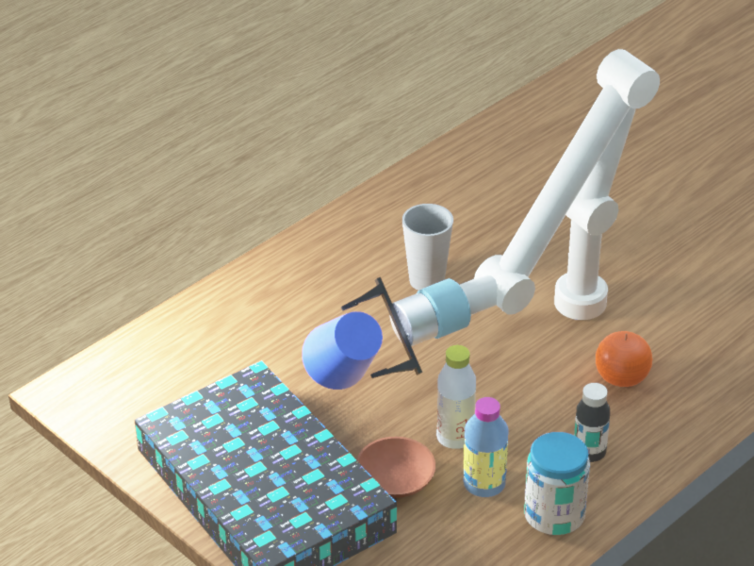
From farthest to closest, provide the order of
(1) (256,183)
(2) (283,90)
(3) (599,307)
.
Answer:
(2) (283,90)
(1) (256,183)
(3) (599,307)

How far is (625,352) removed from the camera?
249.8cm

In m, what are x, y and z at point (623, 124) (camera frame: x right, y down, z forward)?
(0.319, -0.204, 2.468)

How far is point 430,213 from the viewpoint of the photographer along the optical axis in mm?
2670

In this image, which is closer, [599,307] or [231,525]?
[231,525]

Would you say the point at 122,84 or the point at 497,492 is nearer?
the point at 497,492

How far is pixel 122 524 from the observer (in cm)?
331.4

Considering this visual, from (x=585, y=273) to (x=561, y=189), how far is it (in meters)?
0.187

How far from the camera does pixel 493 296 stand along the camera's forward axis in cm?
246.9

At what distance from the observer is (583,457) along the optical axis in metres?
2.286

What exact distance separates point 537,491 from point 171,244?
173.4cm

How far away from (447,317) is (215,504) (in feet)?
1.251

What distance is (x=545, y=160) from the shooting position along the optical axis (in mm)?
2920

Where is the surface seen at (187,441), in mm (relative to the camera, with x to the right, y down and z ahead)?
(-238, 198, 2394)

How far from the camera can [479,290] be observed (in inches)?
96.96

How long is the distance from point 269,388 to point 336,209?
1.474 feet

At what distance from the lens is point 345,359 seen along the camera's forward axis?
7.745 ft

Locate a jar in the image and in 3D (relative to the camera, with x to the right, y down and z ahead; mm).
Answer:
(557, 483), at (216, 239, 2280)
